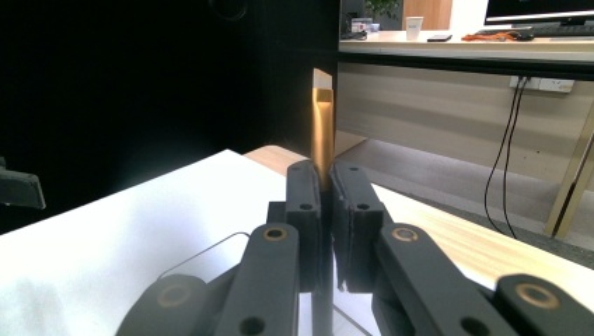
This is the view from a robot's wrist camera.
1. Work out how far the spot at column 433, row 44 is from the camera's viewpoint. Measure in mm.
It's about 1143 millimetres away.
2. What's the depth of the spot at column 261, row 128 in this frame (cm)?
Around 108.0 centimetres.
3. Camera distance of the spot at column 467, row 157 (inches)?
It's 51.8 inches away.
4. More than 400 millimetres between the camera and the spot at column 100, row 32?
yes
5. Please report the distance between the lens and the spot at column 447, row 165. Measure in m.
The spot at column 447, row 165 sits about 1.763 metres away.
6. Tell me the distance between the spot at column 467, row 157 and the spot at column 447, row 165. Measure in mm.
approx 469 millimetres
